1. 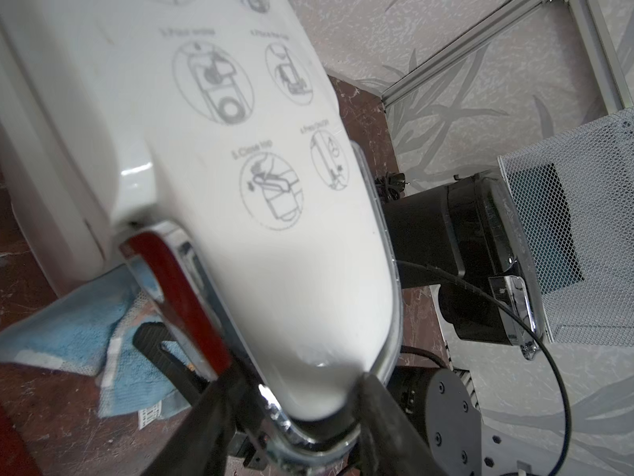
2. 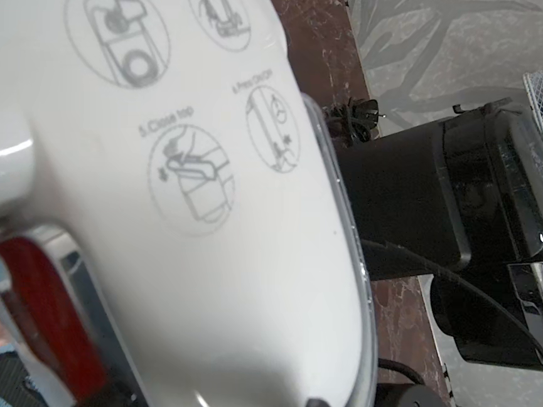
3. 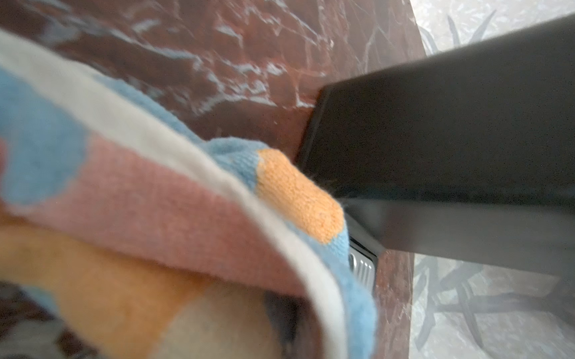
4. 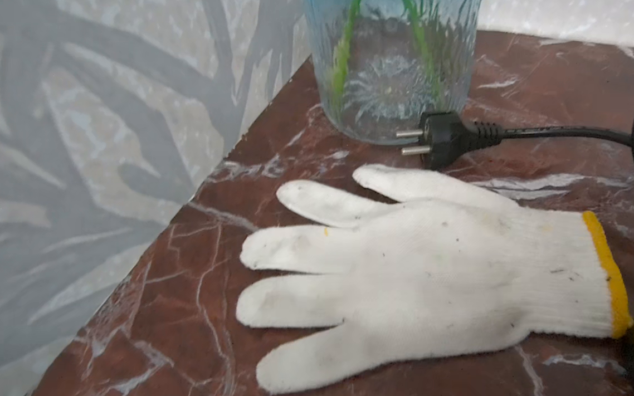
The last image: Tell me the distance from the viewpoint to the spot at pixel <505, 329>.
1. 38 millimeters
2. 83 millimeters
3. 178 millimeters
3. 178 millimeters
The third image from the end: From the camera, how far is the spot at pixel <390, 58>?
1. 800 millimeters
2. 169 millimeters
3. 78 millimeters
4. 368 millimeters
1. 800 millimeters
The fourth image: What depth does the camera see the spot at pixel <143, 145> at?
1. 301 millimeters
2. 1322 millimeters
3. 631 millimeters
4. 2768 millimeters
1. 301 millimeters
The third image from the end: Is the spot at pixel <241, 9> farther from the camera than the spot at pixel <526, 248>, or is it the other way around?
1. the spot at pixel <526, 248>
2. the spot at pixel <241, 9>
1. the spot at pixel <526, 248>
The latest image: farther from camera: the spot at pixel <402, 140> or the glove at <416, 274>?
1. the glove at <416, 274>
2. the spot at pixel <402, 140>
2. the spot at pixel <402, 140>
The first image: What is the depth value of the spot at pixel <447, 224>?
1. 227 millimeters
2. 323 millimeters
2. 323 millimeters
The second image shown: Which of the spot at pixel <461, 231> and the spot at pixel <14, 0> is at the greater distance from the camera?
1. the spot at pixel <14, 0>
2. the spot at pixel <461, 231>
2. the spot at pixel <461, 231>
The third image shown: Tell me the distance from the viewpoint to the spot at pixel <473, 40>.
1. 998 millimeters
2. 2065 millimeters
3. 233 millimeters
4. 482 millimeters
4. 482 millimeters
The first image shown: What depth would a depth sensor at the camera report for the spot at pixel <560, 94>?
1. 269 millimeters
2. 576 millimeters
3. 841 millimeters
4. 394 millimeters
2. 576 millimeters
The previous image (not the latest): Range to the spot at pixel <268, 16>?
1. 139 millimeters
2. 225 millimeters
1. 139 millimeters
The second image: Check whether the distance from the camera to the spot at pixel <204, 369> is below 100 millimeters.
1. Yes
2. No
1. Yes
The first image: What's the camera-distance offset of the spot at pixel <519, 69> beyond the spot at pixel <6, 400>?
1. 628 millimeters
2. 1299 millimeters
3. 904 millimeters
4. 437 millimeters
4. 437 millimeters
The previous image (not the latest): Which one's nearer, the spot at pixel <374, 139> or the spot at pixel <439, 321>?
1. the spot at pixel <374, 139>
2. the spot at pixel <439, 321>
1. the spot at pixel <374, 139>
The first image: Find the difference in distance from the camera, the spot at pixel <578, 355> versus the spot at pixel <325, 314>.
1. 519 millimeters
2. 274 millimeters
1. 519 millimeters
